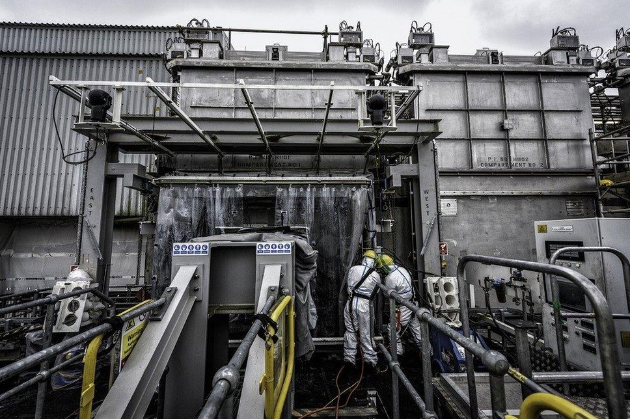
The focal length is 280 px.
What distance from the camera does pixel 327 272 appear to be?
535 cm

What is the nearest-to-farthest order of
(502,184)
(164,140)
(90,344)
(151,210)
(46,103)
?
(90,344) → (164,140) → (151,210) → (502,184) → (46,103)

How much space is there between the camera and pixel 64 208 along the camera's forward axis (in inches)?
380

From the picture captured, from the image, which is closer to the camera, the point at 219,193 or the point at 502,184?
the point at 219,193

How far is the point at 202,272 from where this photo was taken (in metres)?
2.91

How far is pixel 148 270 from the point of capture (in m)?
8.91

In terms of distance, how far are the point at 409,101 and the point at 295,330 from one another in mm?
4076

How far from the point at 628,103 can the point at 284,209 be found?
1207 cm

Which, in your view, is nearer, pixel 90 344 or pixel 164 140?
pixel 90 344

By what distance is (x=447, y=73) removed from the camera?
8.63 m

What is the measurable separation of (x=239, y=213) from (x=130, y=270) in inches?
264

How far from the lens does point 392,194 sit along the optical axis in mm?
7369

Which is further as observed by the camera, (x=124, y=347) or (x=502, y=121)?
(x=502, y=121)

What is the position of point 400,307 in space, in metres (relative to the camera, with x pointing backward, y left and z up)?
(-5.15, -1.59, -1.82)

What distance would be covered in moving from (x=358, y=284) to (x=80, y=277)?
476cm

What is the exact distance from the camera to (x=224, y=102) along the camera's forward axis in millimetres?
7638

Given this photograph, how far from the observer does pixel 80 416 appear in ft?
5.85

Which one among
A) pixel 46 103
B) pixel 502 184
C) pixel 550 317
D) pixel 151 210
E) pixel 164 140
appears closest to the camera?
pixel 550 317

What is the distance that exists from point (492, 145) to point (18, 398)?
12.0 metres

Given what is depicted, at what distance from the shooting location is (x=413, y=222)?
7.81 metres

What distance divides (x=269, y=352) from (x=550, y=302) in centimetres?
511

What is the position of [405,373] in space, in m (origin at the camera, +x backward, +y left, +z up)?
(-4.85, -1.59, -2.88)

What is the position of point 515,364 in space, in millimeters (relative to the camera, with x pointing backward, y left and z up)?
(-4977, -3591, -2776)
